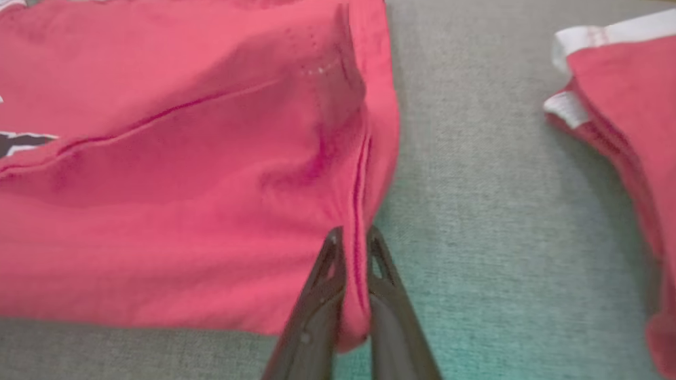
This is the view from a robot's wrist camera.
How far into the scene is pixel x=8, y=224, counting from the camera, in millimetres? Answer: 129 mm
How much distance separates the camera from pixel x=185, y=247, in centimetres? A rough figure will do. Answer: 12 cm
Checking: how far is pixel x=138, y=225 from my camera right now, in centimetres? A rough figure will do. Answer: 13 cm
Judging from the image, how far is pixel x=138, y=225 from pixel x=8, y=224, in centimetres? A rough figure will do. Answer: 5 cm
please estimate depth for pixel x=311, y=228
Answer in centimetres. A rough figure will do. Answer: 11 cm
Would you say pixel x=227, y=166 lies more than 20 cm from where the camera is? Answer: no
